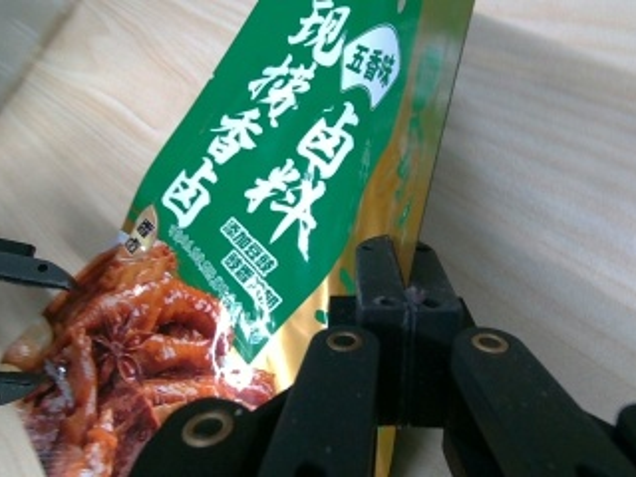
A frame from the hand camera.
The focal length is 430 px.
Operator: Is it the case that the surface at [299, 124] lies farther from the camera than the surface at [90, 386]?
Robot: no
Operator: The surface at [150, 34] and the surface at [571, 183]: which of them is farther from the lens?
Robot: the surface at [150, 34]
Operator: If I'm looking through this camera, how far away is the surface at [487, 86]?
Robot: roughly 14.9 centimetres
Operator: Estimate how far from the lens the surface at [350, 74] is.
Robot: roughly 13.7 centimetres
